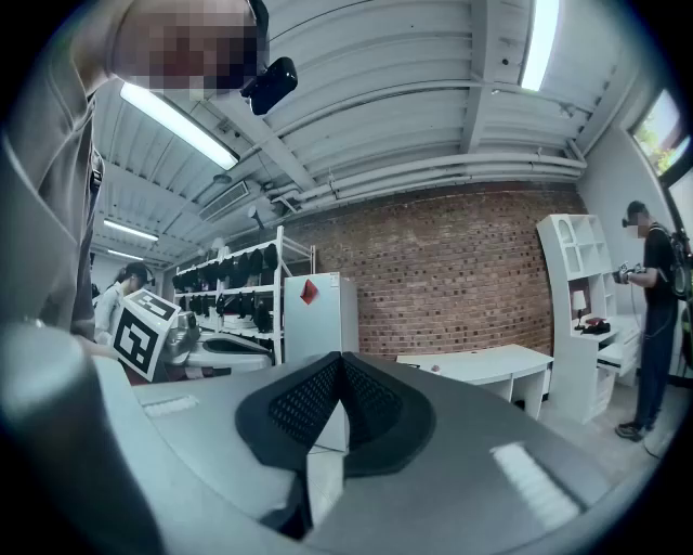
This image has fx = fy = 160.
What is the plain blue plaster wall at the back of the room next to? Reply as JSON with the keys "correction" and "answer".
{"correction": "The back wall is not plain blue plaster; it is reddish-brown brick.", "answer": "It is next to a pale fridge-like cabinet on the left and a tall white shelf unit on the right."}
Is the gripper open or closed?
The gripper looks closed, with the tips of its two black fingers meeting.
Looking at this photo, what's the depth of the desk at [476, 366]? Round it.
3 ft
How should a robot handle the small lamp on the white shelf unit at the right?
Grip it gently by its stem or base rather than its shade, and keep it upright.
